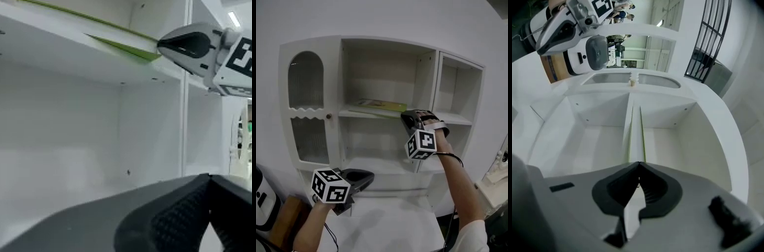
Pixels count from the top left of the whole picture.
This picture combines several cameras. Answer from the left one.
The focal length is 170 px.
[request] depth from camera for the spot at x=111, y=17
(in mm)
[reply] 500
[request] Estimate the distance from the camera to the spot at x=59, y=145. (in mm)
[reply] 473
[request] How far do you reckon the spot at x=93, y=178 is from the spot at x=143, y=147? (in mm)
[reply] 183
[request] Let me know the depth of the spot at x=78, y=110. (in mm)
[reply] 492
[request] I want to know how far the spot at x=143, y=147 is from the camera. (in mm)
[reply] 484
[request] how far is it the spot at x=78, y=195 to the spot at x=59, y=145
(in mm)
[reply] 138
